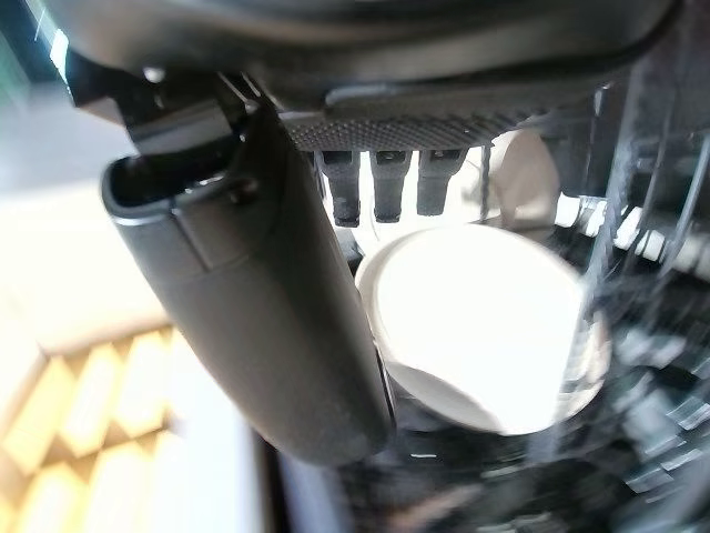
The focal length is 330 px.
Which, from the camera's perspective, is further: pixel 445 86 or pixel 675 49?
pixel 675 49

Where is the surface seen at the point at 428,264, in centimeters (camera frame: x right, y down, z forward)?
(6.8, -1.2, 30.4)

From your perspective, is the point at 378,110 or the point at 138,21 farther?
the point at 378,110

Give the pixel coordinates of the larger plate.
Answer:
(476,329)

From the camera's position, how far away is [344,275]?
0.246ft

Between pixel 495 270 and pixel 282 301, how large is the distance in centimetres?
26.9

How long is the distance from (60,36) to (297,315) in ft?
0.19

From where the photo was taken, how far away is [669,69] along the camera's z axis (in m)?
0.21

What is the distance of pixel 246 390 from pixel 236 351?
11 millimetres

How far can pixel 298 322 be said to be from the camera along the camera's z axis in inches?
2.69

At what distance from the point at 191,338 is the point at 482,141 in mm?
82

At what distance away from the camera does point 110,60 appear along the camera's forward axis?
0.170 feet

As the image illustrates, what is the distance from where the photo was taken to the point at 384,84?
6.2cm

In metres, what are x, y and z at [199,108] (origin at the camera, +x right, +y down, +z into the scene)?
(-0.025, -0.027, 0.053)

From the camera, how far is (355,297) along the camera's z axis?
0.257ft

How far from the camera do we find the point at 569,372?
9.38 inches

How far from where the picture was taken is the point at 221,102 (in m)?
0.05
